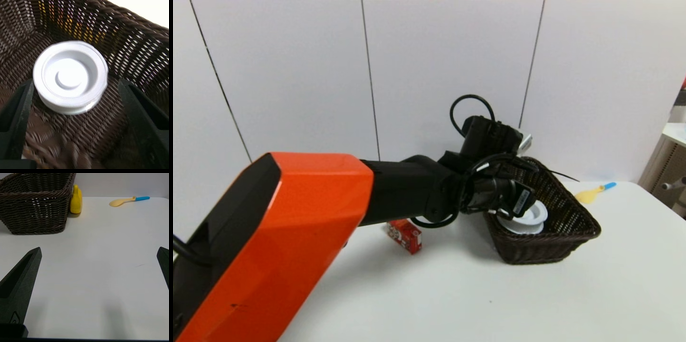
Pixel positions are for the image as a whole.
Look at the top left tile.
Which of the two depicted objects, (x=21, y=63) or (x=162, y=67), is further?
(x=21, y=63)

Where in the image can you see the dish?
(70, 76)

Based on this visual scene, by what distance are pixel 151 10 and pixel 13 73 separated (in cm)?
33.5

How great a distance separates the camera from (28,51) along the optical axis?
0.291 m

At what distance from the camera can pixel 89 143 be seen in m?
0.248

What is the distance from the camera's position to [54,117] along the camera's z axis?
10.02 inches

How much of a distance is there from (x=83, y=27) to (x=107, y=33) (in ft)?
0.150

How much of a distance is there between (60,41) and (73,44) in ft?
0.211

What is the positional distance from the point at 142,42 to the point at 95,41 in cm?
7.5

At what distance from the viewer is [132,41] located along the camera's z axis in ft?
0.803

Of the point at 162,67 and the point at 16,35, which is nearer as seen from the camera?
the point at 162,67

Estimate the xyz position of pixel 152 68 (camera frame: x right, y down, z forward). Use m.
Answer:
(0.098, -0.024, 0.251)

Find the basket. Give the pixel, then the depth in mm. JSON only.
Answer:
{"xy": [164, 71], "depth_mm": 238}

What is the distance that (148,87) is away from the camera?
0.884ft

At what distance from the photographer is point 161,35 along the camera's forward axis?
0.720 ft

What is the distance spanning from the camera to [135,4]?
390mm

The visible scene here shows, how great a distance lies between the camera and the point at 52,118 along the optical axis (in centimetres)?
25.4

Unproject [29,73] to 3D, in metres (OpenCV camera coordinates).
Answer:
(-0.098, -0.020, 0.276)
